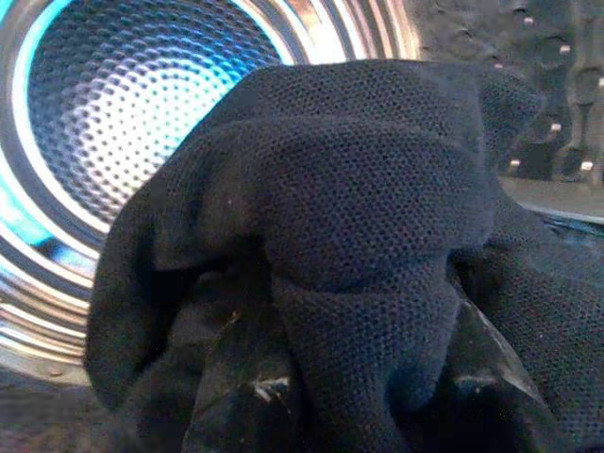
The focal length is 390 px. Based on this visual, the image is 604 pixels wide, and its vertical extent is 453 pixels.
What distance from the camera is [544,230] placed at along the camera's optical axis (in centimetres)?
9.4

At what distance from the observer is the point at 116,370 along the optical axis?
9.3cm

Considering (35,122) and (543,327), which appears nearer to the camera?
(543,327)

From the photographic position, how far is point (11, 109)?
1.257 ft

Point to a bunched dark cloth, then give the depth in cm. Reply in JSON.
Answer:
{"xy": [359, 217], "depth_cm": 5.3}

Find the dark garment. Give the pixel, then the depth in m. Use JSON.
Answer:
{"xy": [359, 245], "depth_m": 0.053}

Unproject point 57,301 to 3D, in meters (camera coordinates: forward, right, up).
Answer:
(0.411, -0.267, -0.081)

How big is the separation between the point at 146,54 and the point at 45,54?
0.096 meters

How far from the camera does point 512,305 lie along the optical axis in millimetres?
74

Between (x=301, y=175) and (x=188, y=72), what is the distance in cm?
44.9

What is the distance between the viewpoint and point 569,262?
0.084 meters

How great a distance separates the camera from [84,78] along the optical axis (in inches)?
16.08

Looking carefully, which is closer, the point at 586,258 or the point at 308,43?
the point at 586,258

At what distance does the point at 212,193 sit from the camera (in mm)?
70

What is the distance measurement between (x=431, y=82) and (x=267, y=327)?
0.160 ft

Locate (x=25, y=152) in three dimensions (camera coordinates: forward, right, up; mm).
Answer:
(402, -294, 77)

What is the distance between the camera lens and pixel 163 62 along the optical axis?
43.4 cm

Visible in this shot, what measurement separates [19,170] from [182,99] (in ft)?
0.615

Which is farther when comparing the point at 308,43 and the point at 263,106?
the point at 308,43
